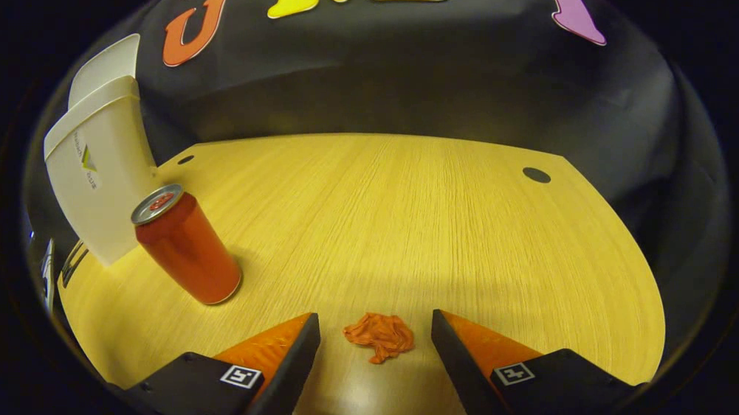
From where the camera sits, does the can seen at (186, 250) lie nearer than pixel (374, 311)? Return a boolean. true
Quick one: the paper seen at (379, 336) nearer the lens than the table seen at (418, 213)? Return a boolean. true
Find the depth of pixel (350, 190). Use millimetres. 333 millimetres
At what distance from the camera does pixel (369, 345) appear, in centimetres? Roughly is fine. 15 centimetres
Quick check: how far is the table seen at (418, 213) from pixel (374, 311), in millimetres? 149 millimetres
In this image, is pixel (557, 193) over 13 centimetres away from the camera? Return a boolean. true
